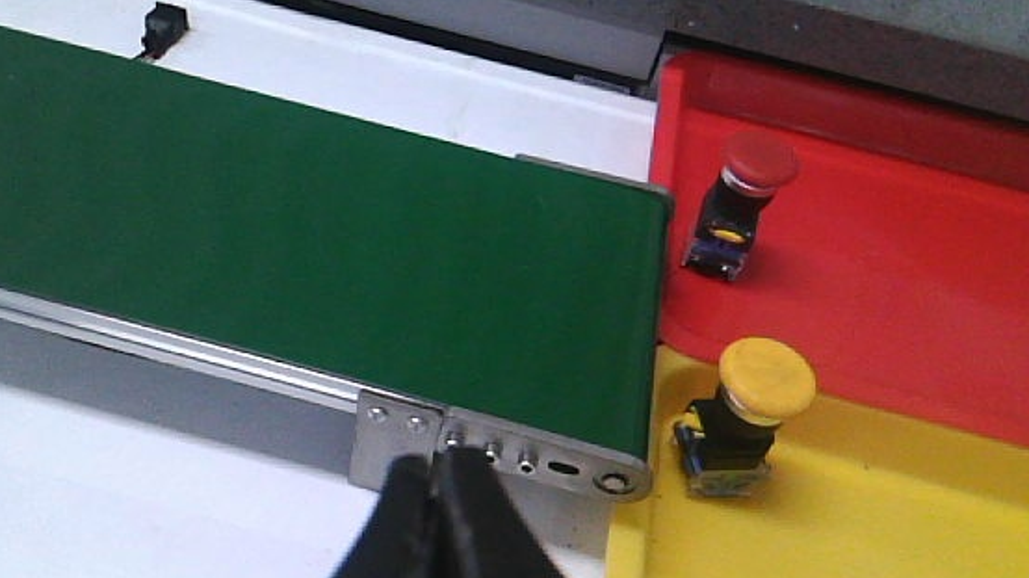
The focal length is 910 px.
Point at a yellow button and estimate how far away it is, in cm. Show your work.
Location: (769, 383)
Edge pixels: (749, 339), (785, 416)
Size in the image = √((785 - 749)² + (416 - 339)²) = 85 px
Actual size ≈ 3.4 cm
Distance = focal length · actual size / size in the image = 910 · 3.4 / 85 = 36.4 cm
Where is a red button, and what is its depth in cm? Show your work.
Location: (758, 157)
Edge pixels: (725, 159), (795, 159)
Size in the image = 795 - 725 = 70 px
Actual size ≈ 3.5 cm
Distance = focal length · actual size / size in the image = 910 · 3.5 / 70 = 45.5 cm
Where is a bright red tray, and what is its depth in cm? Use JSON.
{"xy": [890, 268], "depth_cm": 51.9}
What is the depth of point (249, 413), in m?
0.411
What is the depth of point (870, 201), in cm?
55.5
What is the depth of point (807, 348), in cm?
47.2
